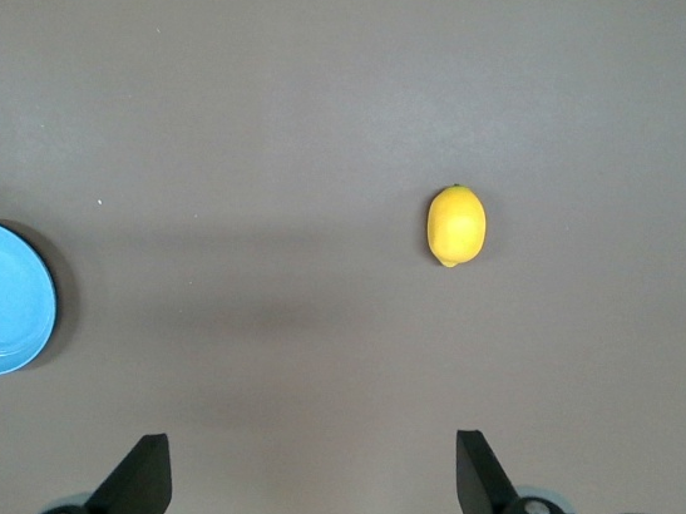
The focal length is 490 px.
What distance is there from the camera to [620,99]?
0.538m

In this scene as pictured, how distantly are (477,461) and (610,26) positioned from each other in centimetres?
56.3

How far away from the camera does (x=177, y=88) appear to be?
0.554 metres

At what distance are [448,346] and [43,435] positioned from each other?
1.794ft

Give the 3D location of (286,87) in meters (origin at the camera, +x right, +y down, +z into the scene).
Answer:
(-0.064, -0.192, 0.549)

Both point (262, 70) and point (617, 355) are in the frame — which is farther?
point (617, 355)

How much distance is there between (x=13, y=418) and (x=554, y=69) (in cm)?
80.0

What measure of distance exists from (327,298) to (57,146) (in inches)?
14.48

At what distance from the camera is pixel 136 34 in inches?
21.49

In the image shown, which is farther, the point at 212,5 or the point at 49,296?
the point at 49,296

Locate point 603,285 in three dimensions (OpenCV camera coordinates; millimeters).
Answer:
(312, 34, 575)

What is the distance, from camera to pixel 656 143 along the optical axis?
544mm

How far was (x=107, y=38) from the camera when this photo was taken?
0.548 m

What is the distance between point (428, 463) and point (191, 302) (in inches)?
14.44

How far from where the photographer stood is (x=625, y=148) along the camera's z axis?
1.793ft

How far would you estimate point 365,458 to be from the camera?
627 mm

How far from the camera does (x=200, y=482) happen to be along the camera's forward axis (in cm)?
64.3

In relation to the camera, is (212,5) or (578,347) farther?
(578,347)

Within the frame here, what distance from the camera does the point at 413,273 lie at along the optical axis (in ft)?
1.909

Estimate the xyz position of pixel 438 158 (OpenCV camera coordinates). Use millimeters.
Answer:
(109, -113, 557)

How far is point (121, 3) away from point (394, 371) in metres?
0.532
